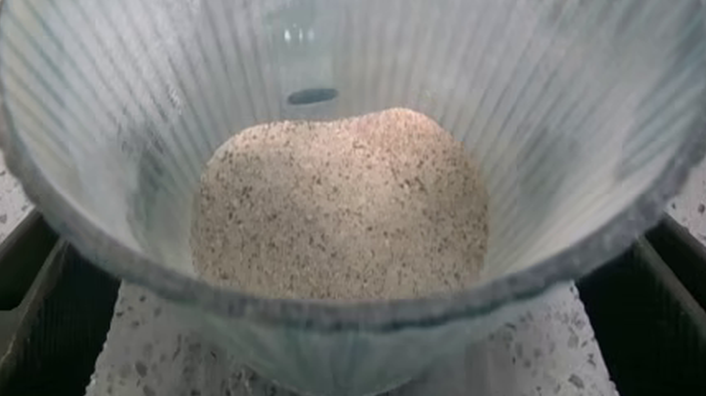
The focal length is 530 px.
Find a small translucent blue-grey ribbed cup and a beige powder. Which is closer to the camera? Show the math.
Small translucent blue-grey ribbed cup: pixel (512, 36), depth ≈ 12.3 cm
Beige powder: pixel (341, 206), depth ≈ 15.9 cm
Compare the depths: 12.3 < 15.9
Answer: small translucent blue-grey ribbed cup
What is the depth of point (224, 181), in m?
0.162
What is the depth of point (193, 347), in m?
0.147
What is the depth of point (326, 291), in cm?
14.8
